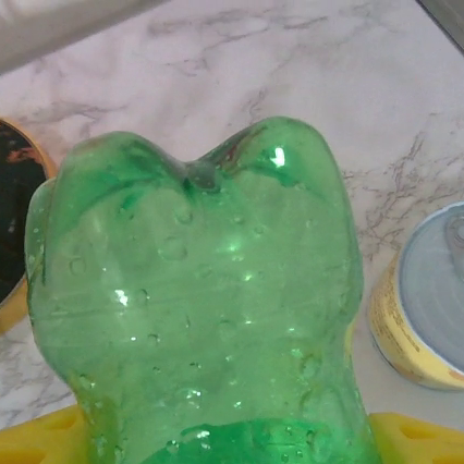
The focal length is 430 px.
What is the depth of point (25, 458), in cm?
7.0
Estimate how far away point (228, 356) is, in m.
0.072
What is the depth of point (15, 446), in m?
0.072
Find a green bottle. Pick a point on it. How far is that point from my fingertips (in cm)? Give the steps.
Where the fingertips would meet: pixel (243, 430), depth ≈ 9.3 cm
Green bottle: pixel (195, 285), depth ≈ 7.3 cm
Forward = object depth - fingertip depth = 7.3 - 9.3 = -2.0 cm
Right of the fingertips ≈ -0.8 cm
Down from the fingertips ≈ -3.2 cm
Distance = √(forward² + right² + down²) = √((-2.0)² + (-0.8)² + (-3.2)²) = 3.9 cm
